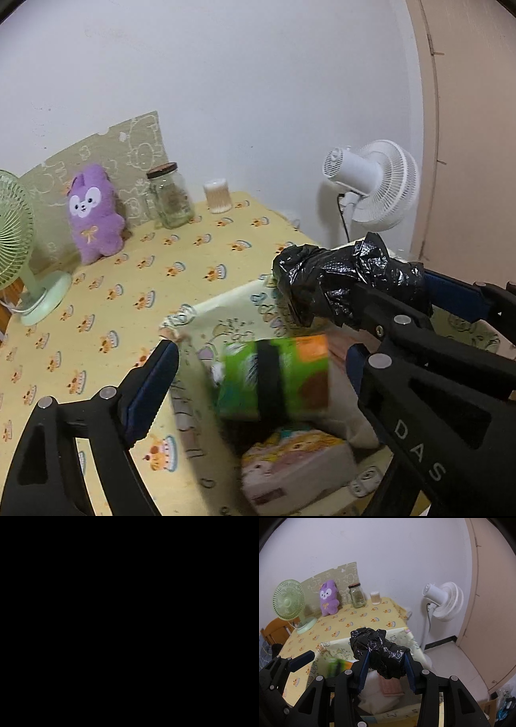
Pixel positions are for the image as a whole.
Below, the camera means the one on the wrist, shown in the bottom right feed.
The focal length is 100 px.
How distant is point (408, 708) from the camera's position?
85 mm

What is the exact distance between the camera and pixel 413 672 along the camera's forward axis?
0.078m

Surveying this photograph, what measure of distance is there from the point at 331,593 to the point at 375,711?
0.598 meters

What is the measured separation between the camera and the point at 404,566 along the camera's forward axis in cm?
55.7

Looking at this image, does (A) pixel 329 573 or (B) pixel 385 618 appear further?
(A) pixel 329 573

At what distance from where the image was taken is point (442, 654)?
1037 mm

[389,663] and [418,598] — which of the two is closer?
[389,663]

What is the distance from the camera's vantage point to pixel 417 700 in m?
0.145

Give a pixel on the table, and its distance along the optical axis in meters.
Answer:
[355,617], 0.461 meters

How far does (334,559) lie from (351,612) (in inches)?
14.92

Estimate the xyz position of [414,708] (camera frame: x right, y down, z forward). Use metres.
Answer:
(0.031, 0.088, 0.079)

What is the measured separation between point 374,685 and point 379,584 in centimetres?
59.6

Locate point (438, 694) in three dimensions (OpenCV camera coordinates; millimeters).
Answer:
(35, 44, 49)

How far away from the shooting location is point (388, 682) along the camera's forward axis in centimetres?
16.6

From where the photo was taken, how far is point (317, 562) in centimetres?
42.1

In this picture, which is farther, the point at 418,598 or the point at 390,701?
the point at 418,598

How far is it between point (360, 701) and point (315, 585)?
0.717 metres

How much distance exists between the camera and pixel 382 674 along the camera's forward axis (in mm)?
114

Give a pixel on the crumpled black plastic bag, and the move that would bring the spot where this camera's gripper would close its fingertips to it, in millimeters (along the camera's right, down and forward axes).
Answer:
(381, 651), offset (-7, -10, -20)
